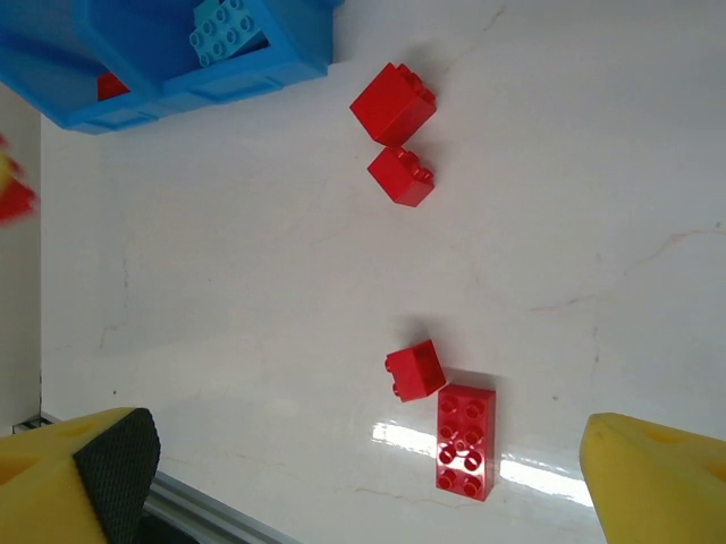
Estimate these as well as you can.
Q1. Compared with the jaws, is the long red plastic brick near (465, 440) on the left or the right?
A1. Right

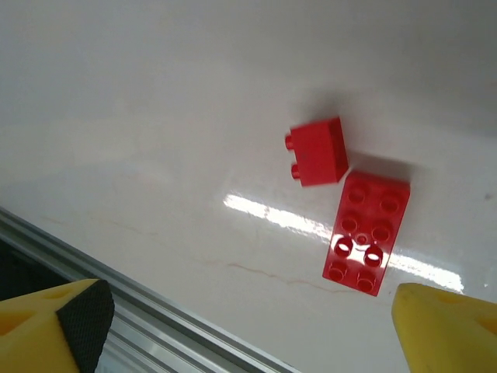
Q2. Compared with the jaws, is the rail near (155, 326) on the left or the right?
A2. Left

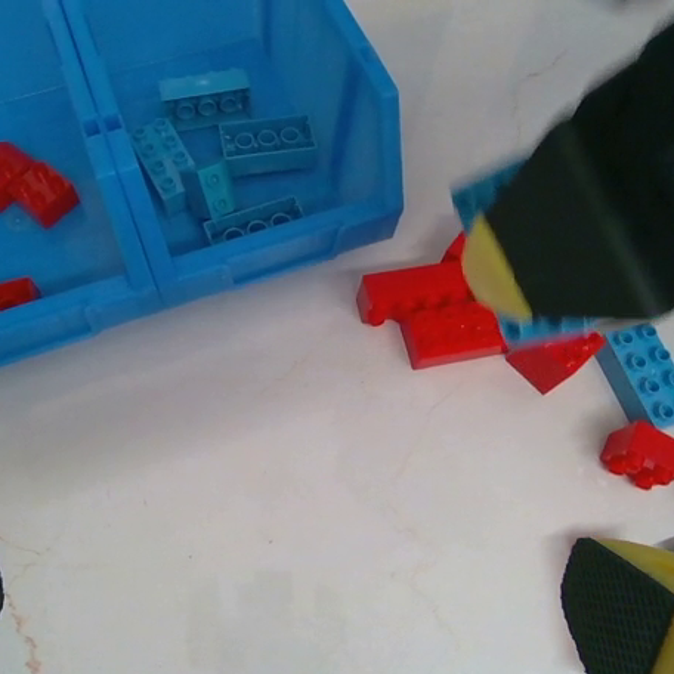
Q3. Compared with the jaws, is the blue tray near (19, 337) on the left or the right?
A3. Left

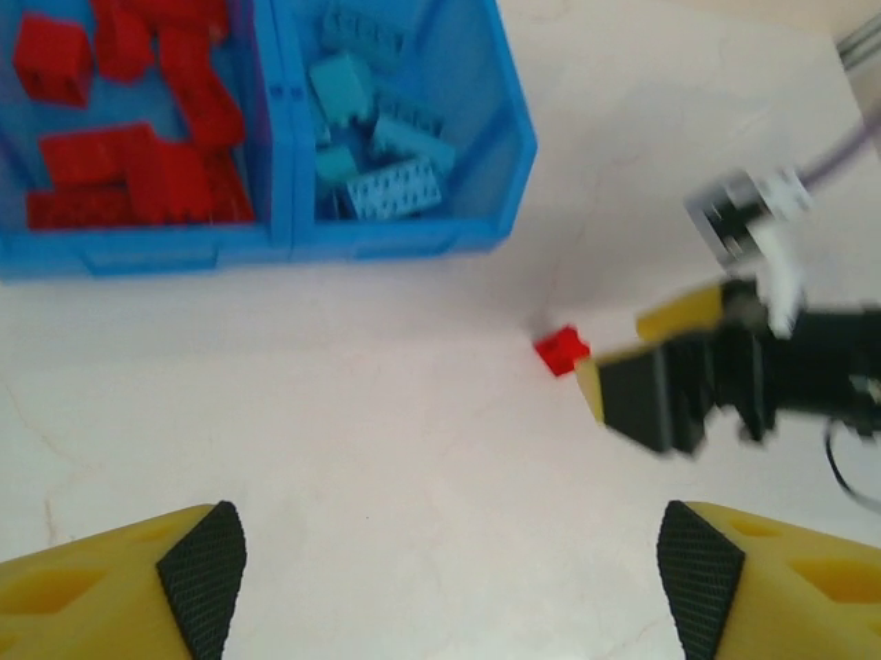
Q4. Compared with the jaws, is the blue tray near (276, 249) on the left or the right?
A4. Left

